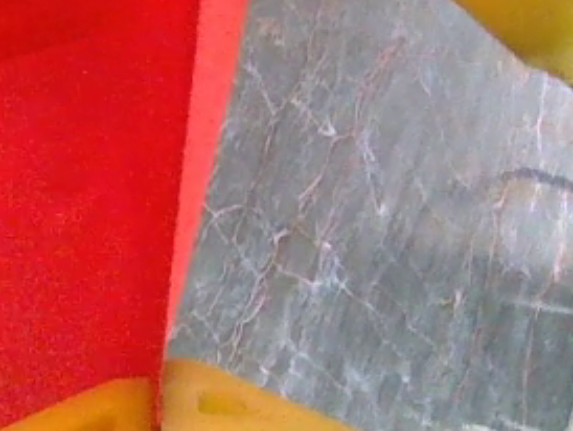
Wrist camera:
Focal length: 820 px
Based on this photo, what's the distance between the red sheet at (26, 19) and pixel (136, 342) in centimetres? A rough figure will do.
4

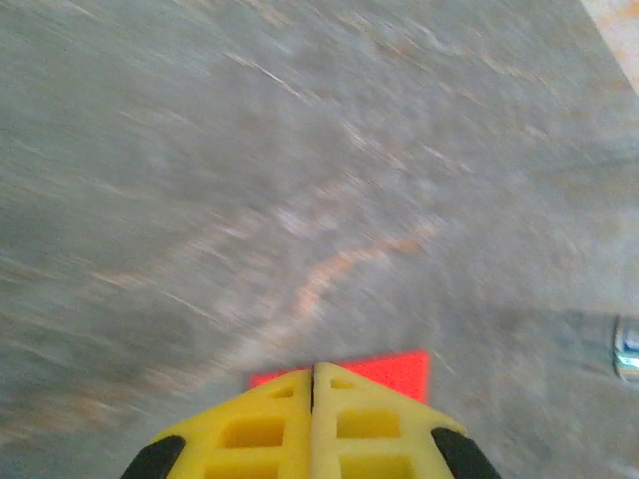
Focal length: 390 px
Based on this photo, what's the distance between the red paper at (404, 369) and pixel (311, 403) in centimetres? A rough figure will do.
12

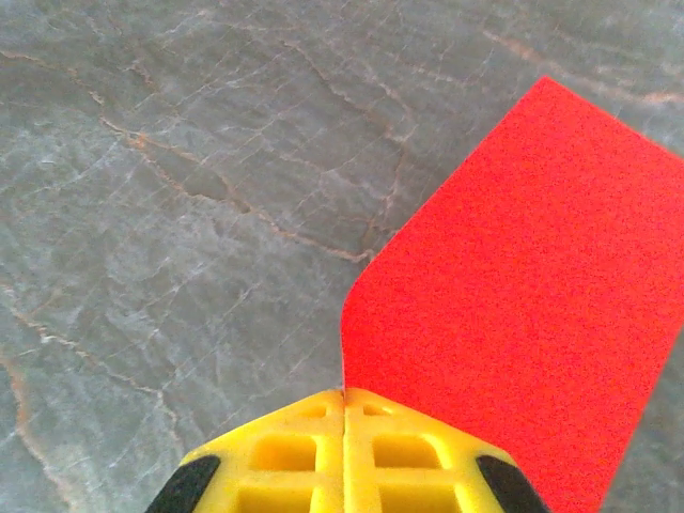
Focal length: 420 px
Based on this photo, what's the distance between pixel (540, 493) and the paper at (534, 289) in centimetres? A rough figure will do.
7

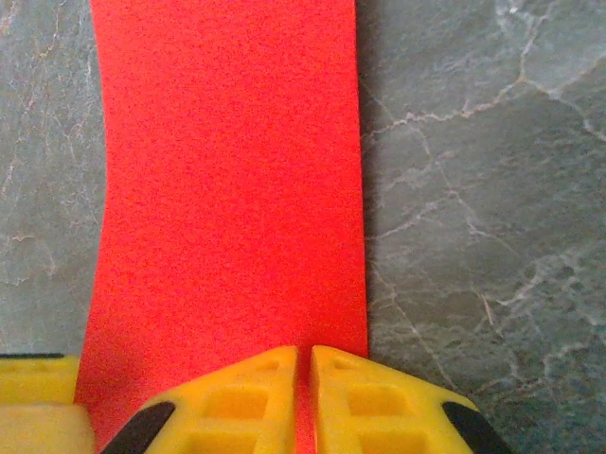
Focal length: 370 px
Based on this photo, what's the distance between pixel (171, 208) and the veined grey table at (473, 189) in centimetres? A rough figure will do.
8

